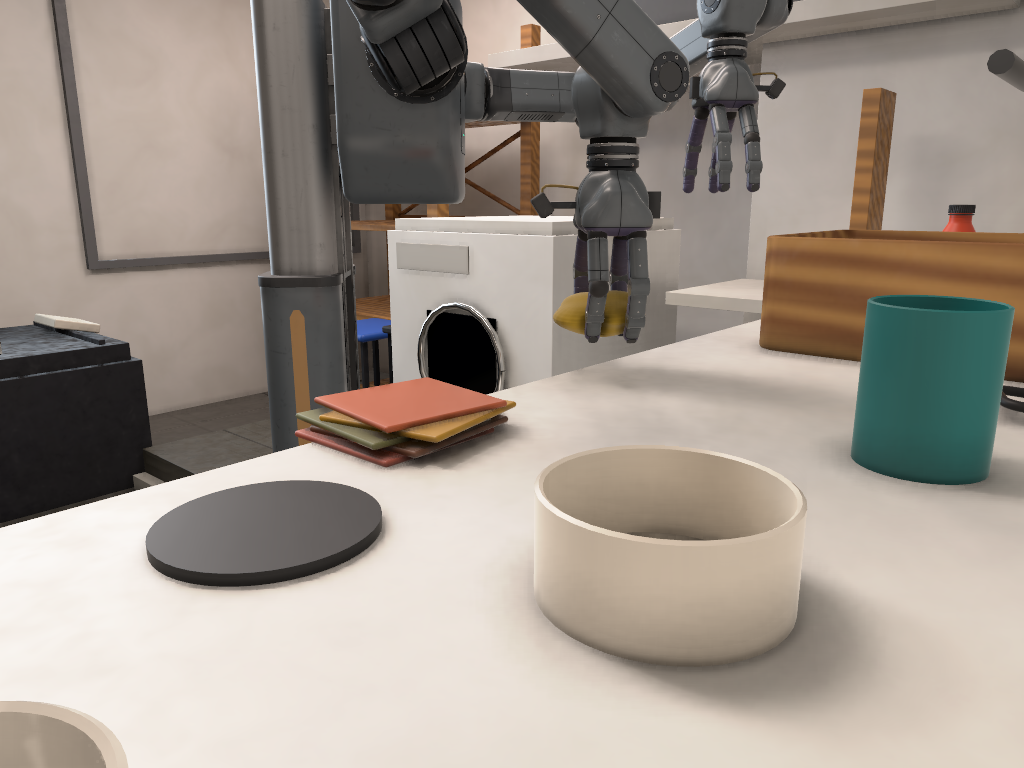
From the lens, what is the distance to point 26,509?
2809mm

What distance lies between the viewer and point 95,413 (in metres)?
2.941

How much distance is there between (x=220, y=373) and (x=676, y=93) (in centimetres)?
409.1

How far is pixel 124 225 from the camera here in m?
3.877

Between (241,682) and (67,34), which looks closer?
(241,682)

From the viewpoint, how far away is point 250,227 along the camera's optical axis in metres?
4.399

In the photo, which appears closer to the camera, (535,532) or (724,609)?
(724,609)

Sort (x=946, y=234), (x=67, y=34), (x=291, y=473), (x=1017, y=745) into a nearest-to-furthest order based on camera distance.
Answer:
(x=1017, y=745) < (x=291, y=473) < (x=946, y=234) < (x=67, y=34)

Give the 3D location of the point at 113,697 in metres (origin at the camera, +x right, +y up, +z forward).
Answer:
(-0.172, -0.135, 0.326)

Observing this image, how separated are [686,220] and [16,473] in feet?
9.586

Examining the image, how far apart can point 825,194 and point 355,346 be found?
1.984 meters

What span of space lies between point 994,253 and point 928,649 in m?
0.688

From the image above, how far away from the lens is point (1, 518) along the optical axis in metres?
2.752

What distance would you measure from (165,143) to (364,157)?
11.288 ft

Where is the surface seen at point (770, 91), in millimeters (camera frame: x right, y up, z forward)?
(394, 446, 1153)

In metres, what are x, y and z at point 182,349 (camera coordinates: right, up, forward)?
(-1.834, 0.192, 4.207)

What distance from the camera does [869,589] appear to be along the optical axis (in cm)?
41.5

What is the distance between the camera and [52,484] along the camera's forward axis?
2863mm

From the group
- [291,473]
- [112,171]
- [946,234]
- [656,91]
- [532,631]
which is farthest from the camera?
[112,171]

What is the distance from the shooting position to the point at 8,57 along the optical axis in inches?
133.75

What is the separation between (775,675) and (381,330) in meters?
3.029

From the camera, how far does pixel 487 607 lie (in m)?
0.398

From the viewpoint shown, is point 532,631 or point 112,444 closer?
point 532,631
